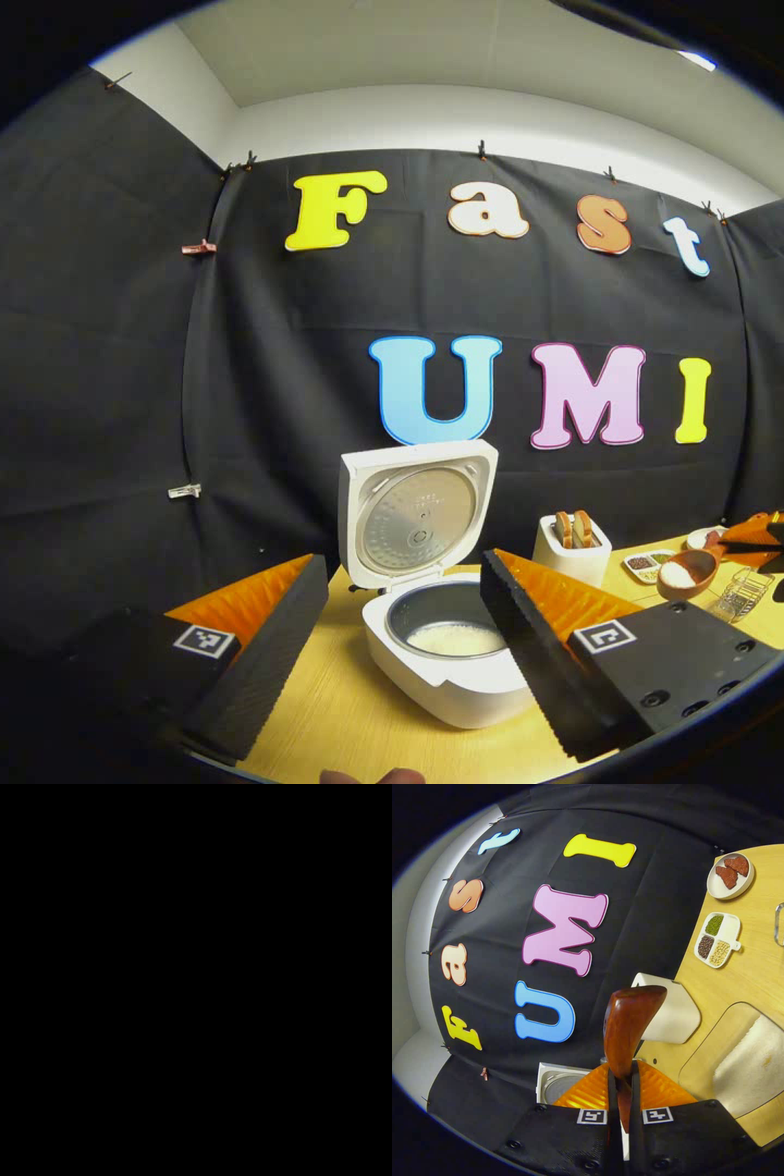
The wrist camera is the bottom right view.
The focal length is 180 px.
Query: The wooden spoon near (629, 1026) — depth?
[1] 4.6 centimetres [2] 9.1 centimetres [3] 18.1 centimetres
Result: [2] 9.1 centimetres
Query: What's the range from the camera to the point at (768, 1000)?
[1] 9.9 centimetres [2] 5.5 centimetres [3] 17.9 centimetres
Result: [3] 17.9 centimetres
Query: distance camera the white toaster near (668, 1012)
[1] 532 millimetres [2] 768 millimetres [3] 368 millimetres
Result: [3] 368 millimetres
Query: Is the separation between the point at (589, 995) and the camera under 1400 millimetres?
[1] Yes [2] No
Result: [1] Yes
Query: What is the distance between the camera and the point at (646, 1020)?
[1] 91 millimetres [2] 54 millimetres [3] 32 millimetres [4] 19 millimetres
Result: [1] 91 millimetres
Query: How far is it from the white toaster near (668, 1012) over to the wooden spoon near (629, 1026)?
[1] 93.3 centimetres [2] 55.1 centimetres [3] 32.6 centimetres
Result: [3] 32.6 centimetres
